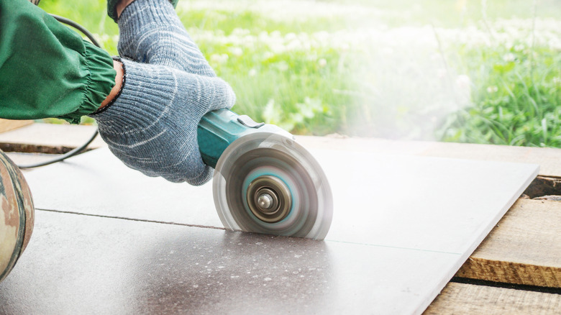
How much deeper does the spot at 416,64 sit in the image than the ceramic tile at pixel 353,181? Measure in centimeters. 47.7 cm.
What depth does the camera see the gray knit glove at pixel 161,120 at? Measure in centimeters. 87.4 cm.
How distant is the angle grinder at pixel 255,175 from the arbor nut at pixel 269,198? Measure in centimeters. 3.0 cm.
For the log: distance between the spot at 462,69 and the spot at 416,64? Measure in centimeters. 8.8 cm.
